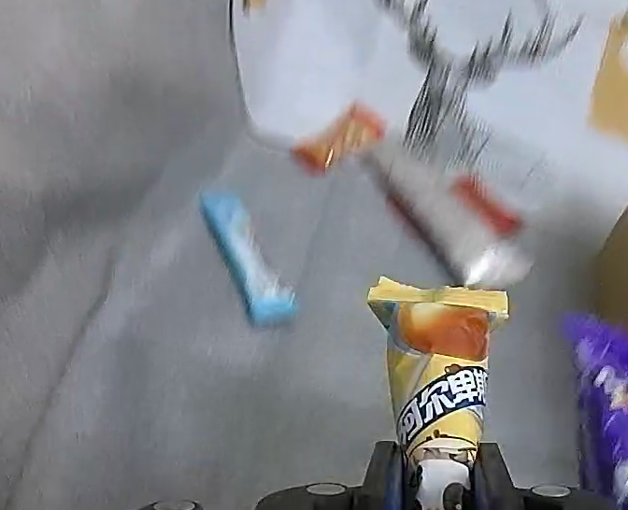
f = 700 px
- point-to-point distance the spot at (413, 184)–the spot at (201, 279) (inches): 6.3
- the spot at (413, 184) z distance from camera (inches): 18.0
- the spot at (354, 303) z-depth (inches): 15.3
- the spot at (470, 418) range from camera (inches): 5.8
